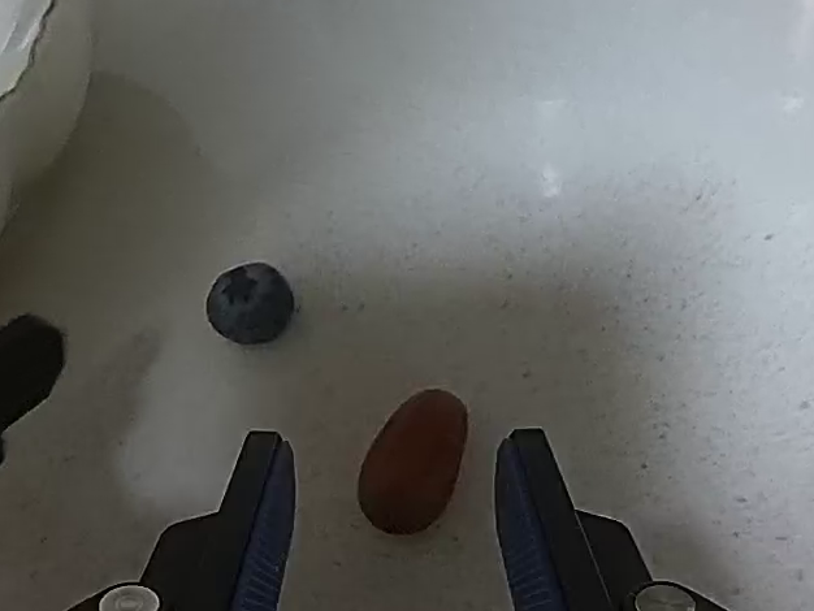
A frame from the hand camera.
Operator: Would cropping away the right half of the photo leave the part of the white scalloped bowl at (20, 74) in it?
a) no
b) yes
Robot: b
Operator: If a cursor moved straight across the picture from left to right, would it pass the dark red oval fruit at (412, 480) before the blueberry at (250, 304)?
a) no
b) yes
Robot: a
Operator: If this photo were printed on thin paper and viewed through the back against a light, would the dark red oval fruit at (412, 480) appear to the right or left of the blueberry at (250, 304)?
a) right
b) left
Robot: b
